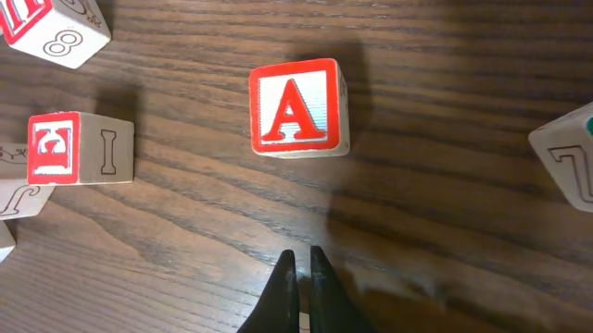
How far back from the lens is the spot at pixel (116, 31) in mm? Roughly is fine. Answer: Depth: 155 millimetres.
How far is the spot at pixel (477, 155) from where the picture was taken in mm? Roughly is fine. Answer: Around 108 millimetres.
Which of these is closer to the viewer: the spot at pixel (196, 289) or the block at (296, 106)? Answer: The block at (296, 106) is in front.
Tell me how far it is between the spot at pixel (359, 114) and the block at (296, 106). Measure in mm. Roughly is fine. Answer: 35 millimetres or so.
